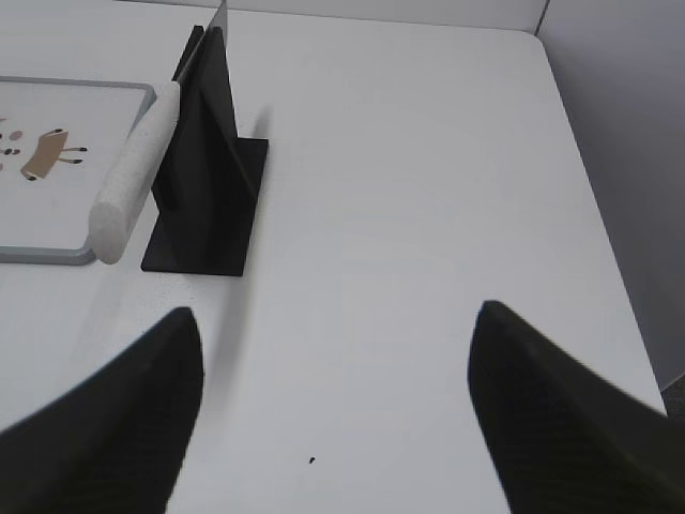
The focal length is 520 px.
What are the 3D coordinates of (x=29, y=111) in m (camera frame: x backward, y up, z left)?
(-0.513, 0.122, 0.305)

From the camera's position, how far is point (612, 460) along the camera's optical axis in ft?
0.229

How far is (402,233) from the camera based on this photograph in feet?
1.476

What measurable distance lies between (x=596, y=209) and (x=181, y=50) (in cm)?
46.5

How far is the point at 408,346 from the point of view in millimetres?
387

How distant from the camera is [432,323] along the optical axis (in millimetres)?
399

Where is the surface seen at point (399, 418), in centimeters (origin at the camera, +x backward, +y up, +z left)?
(-35.5, -12.2, -3.7)

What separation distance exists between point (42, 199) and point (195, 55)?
0.614 feet

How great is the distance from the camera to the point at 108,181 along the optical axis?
27.3 cm

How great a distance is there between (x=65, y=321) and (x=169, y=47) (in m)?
0.346

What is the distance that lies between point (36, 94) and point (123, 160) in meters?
0.326

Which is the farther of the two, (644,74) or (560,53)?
(560,53)

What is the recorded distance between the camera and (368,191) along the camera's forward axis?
18.86 inches

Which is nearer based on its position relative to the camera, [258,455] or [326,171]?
[258,455]

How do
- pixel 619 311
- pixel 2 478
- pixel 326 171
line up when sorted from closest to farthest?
1. pixel 2 478
2. pixel 619 311
3. pixel 326 171

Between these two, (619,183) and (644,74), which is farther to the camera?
(619,183)

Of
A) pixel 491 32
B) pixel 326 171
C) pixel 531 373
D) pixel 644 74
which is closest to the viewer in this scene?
pixel 531 373

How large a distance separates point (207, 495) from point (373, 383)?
0.126m

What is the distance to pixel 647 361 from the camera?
0.389m

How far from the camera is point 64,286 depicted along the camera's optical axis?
1.322 feet

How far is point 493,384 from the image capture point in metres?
0.109

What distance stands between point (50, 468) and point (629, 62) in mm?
679

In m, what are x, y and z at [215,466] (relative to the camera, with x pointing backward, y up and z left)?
(-0.330, -0.143, 0.080)
